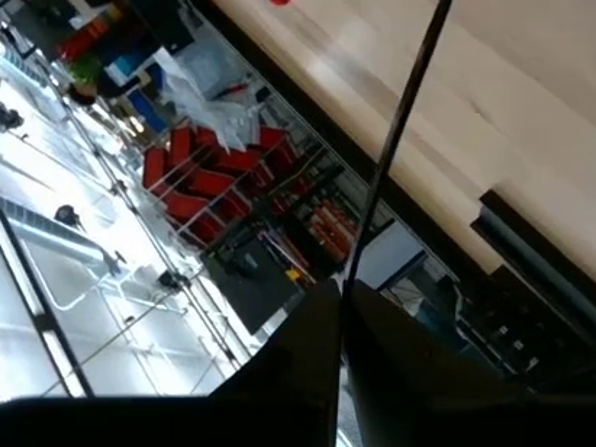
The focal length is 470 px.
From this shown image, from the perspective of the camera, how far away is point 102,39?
1.553 m

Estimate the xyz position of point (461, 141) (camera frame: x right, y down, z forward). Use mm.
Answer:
(91, -46, 261)

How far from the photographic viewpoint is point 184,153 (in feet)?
13.954

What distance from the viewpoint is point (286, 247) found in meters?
2.969

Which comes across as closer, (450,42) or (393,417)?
(393,417)

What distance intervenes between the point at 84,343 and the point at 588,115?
3.968 meters

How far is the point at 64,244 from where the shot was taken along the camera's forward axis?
13.299ft

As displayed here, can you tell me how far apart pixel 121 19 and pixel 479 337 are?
1.628 meters

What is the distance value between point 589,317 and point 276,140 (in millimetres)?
3389

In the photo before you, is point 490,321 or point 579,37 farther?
point 490,321

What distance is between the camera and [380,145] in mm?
392

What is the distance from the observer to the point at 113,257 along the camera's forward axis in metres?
4.374

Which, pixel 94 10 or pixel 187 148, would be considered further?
pixel 187 148

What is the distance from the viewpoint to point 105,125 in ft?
16.497

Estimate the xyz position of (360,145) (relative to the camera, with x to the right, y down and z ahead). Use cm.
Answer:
(5.8, -7.3, 44.1)

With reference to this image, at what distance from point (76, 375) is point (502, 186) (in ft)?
9.673

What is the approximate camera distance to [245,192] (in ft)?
12.414
